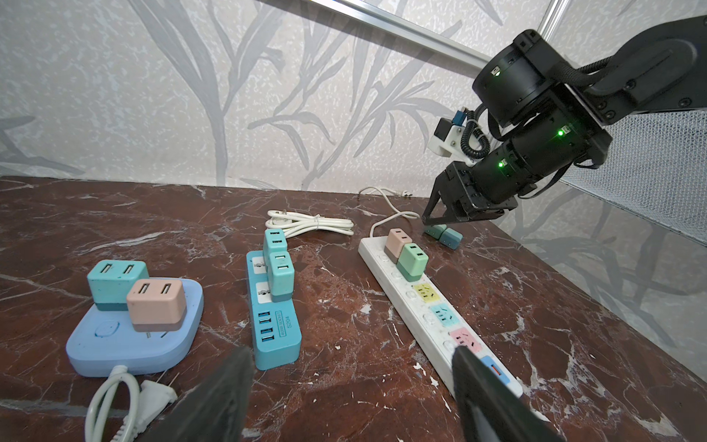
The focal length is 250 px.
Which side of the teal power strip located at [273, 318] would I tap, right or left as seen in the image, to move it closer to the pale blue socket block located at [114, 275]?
right
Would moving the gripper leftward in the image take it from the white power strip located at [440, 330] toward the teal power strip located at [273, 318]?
yes
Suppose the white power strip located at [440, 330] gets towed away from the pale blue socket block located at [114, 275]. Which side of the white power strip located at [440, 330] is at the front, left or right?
right
